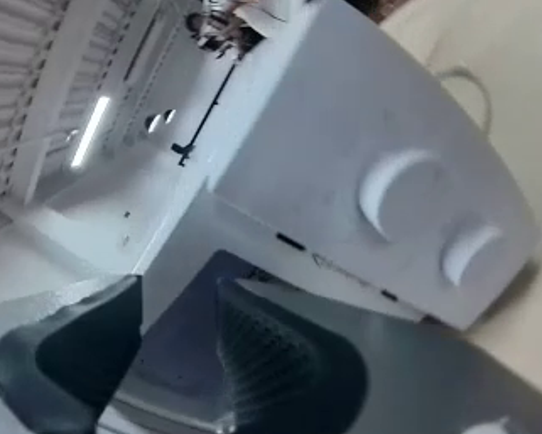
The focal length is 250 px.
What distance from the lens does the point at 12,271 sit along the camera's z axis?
75.14 inches

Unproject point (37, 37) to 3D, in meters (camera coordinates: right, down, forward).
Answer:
(-2.150, -1.685, 1.362)

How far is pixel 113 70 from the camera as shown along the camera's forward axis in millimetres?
3264

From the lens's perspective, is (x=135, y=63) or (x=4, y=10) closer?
(x=4, y=10)

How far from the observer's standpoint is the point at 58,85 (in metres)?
1.836

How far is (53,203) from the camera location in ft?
9.605

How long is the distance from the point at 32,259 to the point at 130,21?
3.984 m

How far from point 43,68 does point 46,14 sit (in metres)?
0.646

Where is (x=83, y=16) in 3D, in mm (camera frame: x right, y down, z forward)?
(-1781, -2023, 1584)

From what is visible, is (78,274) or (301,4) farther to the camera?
(78,274)

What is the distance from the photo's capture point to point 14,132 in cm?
178.9

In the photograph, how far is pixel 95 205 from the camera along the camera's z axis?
364.4 cm

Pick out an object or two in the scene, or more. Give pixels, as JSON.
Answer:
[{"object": "plate", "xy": [162, 397]}]

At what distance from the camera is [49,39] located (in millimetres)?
1532

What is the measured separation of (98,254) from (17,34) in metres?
2.722

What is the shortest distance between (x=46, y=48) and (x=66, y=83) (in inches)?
18.29

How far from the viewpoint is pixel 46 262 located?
2340mm

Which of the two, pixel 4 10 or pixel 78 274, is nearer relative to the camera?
pixel 4 10
